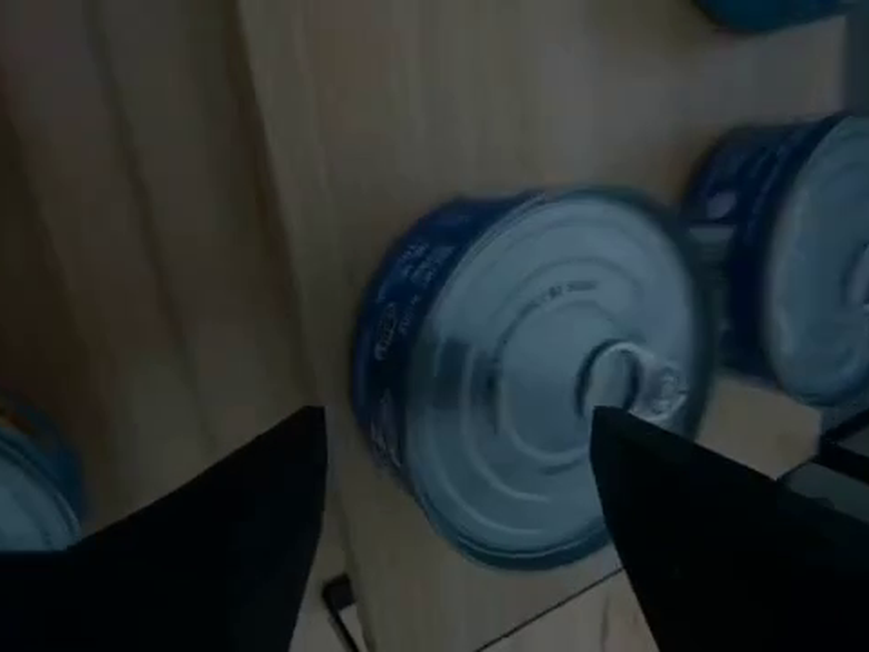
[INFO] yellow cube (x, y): No yellow cube in view
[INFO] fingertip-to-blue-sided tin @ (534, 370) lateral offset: Right: 1.7cm
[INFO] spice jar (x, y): Not visible
